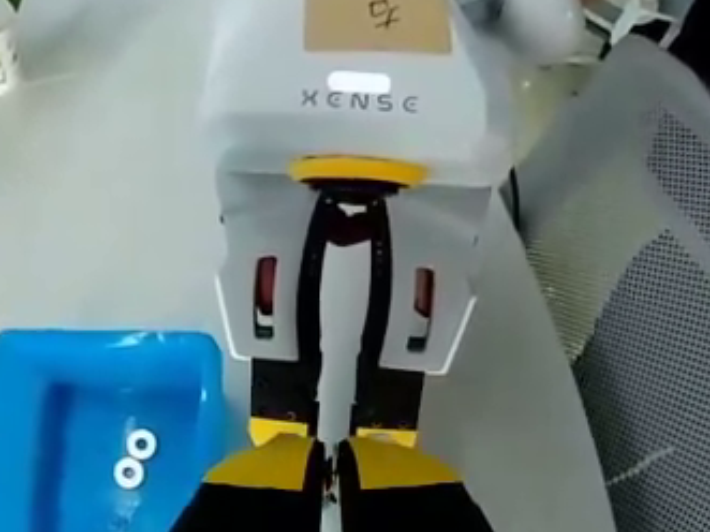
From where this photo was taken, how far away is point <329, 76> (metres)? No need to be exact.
Close to 0.07 metres.
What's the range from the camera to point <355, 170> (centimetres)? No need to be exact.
It's roughly 8 centimetres from the lens.
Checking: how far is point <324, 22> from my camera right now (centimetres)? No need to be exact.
Estimated at 7 centimetres.
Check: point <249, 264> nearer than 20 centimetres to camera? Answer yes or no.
yes
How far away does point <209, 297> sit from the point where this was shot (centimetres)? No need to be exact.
26 centimetres from the camera.
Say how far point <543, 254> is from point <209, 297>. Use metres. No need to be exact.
My estimate is 0.23 metres.
